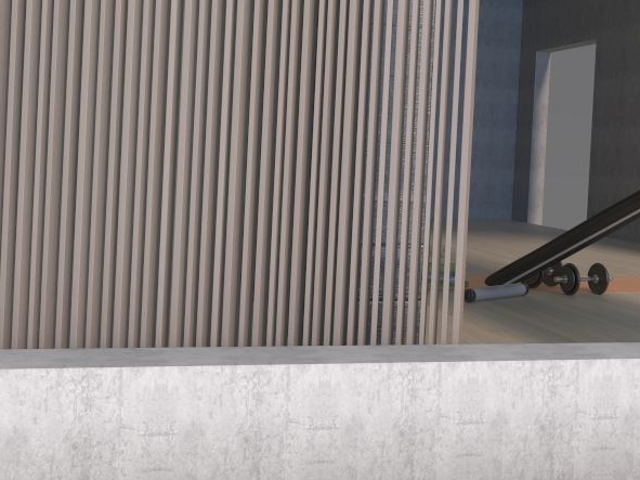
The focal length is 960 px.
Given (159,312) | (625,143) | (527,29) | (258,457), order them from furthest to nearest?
(527,29)
(625,143)
(159,312)
(258,457)

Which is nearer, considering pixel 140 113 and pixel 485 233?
pixel 140 113

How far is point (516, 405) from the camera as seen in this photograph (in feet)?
7.03

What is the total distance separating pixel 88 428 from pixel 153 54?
2.62 ft

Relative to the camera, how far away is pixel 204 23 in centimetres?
211

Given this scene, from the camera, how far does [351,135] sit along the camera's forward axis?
222 centimetres

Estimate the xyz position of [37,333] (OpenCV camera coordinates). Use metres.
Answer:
(-0.60, 0.20, 2.12)

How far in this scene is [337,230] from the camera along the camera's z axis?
227cm

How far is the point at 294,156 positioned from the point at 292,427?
61 cm

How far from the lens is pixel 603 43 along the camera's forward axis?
967 centimetres

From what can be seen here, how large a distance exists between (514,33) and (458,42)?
9804 millimetres

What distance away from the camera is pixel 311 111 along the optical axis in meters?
2.23

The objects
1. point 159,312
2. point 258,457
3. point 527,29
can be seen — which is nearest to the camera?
point 258,457

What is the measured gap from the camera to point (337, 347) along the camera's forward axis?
221 centimetres

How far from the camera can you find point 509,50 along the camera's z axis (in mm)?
11609

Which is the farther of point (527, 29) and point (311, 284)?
point (527, 29)

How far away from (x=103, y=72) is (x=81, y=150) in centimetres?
17

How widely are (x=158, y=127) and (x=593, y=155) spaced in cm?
839

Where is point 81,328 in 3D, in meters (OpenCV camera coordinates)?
(-0.51, 0.19, 2.13)

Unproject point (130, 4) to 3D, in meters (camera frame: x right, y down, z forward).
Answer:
(-0.41, -0.51, 2.07)

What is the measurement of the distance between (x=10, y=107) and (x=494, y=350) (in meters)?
1.19

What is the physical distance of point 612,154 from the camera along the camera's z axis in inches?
373
